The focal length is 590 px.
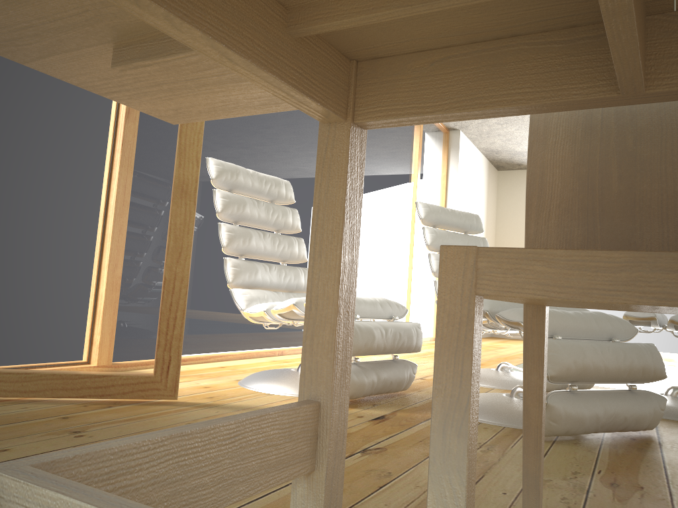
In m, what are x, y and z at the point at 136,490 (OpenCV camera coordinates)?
(-0.18, 0.23, 0.53)

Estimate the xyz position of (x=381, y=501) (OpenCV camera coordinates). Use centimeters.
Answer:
(8, 50, 111)

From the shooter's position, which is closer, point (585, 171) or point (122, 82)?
point (585, 171)

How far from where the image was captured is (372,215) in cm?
500

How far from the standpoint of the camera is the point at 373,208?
5009 millimetres

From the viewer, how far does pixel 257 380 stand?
2.35 meters

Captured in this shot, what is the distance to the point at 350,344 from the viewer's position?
2.76ft

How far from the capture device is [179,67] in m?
0.93

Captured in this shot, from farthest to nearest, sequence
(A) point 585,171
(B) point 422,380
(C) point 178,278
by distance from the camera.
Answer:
(B) point 422,380 → (C) point 178,278 → (A) point 585,171

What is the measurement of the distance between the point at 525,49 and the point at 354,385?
1.57 m

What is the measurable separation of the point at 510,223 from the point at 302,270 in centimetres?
633

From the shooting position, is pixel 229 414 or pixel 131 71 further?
pixel 229 414

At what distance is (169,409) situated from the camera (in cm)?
181

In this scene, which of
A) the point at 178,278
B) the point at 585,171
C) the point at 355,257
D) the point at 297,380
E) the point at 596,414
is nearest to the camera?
the point at 355,257

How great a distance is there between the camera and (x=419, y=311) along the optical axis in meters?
6.12

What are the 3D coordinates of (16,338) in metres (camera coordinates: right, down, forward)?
(-0.98, 0.31, 1.78)

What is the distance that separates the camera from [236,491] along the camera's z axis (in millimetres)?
651

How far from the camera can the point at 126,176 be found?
192 cm

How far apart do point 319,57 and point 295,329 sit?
10.7 ft

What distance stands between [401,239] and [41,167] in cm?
409

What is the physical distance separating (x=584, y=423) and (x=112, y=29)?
164 centimetres

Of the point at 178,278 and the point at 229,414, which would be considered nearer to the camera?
the point at 229,414

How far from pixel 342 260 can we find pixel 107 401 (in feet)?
4.54
